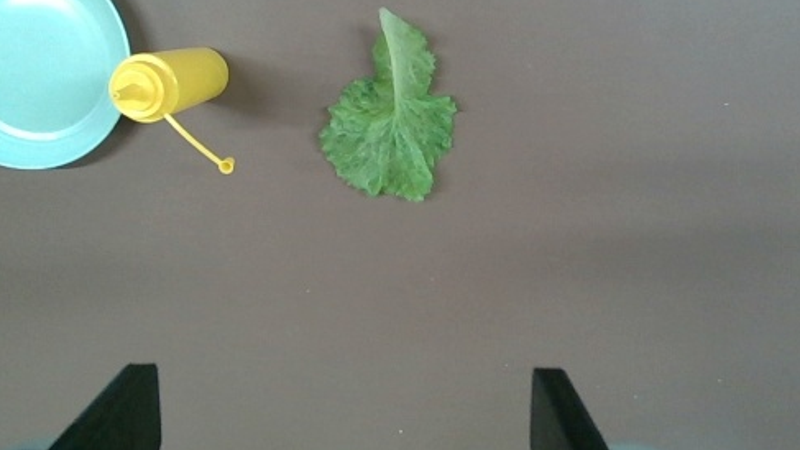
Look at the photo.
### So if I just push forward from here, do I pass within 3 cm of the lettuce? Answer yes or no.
no

